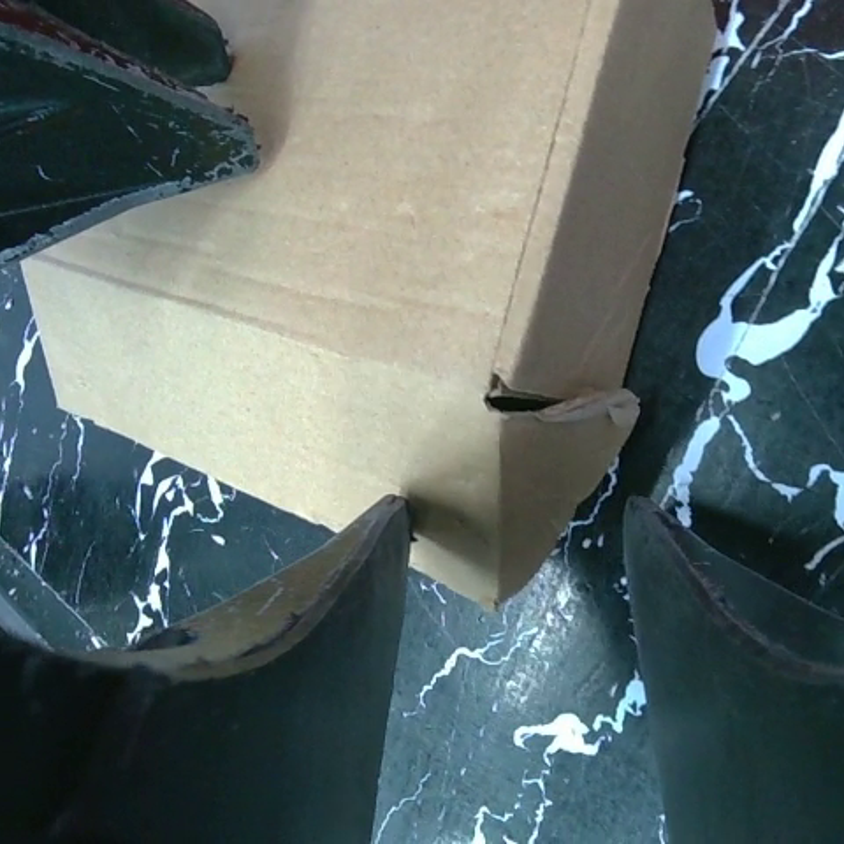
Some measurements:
**Question:** What lateral offset separates the cardboard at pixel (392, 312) from the gripper's fingertips? A rough figure will do. Spell it out.
**Answer:** one inch left

**Question:** how far forward along the approach axis is the cardboard relative to the finger tips
A rough figure will do. Spell it out.
**Answer:** one inch

